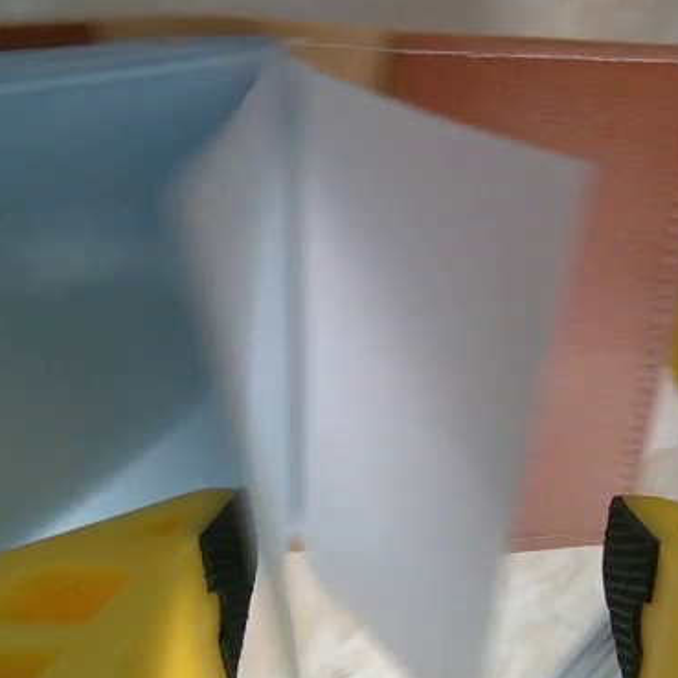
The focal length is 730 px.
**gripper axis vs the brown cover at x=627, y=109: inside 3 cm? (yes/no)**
no

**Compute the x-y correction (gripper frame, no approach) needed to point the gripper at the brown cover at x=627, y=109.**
1.2 in to the right / 1.7 in up

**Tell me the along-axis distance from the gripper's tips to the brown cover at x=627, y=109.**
approximately 1.9 in

